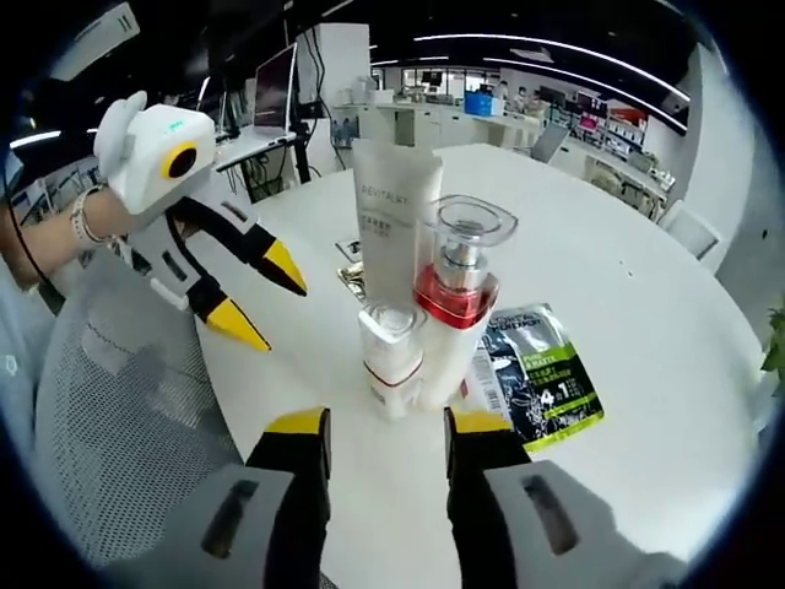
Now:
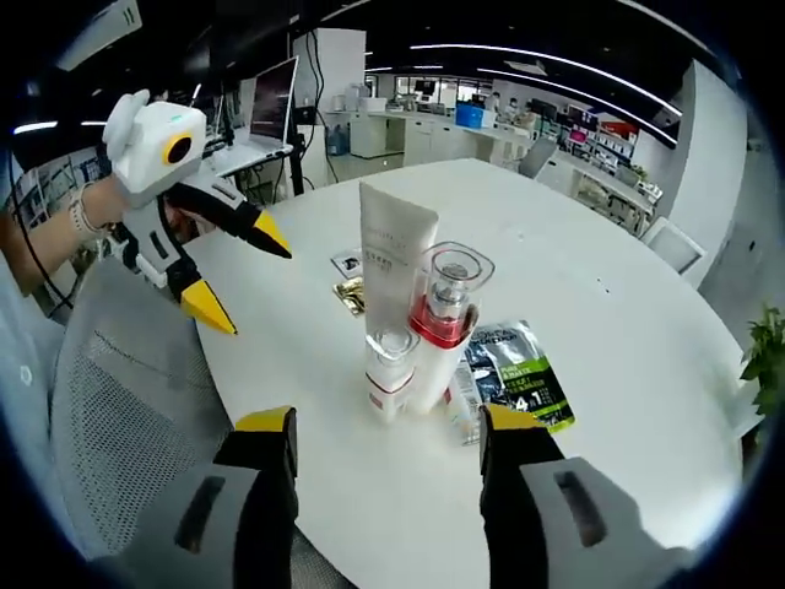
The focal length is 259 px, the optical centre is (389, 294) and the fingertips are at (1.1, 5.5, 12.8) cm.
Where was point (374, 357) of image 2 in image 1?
[372, 341]
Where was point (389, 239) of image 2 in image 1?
[386, 198]
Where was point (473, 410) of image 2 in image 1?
[494, 406]
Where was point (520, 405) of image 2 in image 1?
[545, 399]
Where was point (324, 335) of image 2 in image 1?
[326, 323]
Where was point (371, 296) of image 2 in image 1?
[370, 270]
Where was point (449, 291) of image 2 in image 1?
[462, 248]
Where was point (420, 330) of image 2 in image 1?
[427, 306]
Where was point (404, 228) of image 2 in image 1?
[403, 183]
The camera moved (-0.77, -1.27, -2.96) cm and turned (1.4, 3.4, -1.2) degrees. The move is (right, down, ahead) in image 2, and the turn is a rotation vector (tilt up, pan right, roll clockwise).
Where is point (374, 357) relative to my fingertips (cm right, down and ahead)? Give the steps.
In image 1: (372, 341)
Lens distortion: small
With the camera's turn undone = (372, 341) rotated by (-1.4, -3.4, 1.2) degrees = (355, 347)
Parallax in x = 355 − 374 = -19 px
Pixels from centre = 355 − 389 = -34 px
Depth = (focal length × move right − pixels from centre × move ahead) / parallax = (259 × (-0.77) − (-34) × (-2.96)) / (-19) = (-199.43 − 100.64) / (-19) = -300.07 / (-19) = 15.8 cm
Right of the camera = (x − centre x) × depth / focal length = (374 − 389) × 15.8 / 259 = -0.9 cm
Down from the camera = (y − centre y) × depth / focal length = (357 − 294) × 15.8 / 259 = 3.8 cm
From the fingertips = (right, down, depth) − fingertips = (-0.9, 3.8, 15.8) − (1.1, 5.5, 12.8) = (-2.0, -1.7, 3.0) cm
Between the fingers? no
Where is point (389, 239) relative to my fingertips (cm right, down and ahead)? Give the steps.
In image 1: (386, 198)
Lens distortion: too large to triangulate
Depth ≈ 15.8 cm
Right of the camera = (x − centre x) × depth / focal length = (389 − 389) × 15.8 / 259 = 0.0 cm
Down from the camera = (y − centre y) × depth / focal length = (239 − 294) × 15.8 / 259 = -3.4 cm
From the fingertips = (right, down, depth) − fingertips = (0.0, -3.4, 15.8) − (1.1, 5.5, 12.8) = (-1.1, -8.9, 3.0) cm
Between the fingers? no
